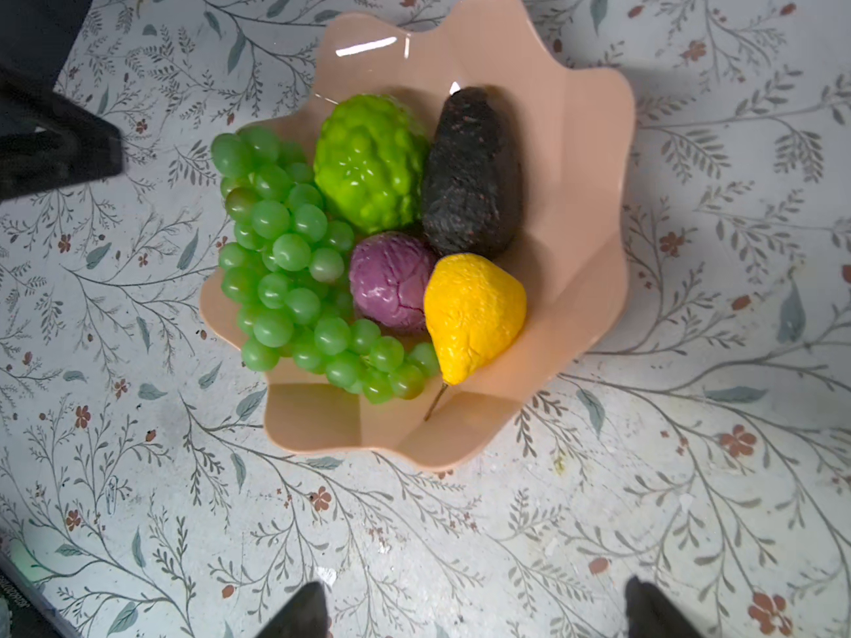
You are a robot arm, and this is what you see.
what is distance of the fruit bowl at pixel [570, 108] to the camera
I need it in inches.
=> about 9.1 in
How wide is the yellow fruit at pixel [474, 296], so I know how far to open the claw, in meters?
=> about 0.051 m
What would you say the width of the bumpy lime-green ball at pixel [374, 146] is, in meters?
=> about 0.057 m
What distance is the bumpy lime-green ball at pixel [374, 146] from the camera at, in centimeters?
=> about 22.9 cm
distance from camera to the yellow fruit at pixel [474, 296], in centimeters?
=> about 20.9 cm
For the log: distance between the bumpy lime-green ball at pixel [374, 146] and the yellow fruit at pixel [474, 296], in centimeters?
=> about 9.4 cm
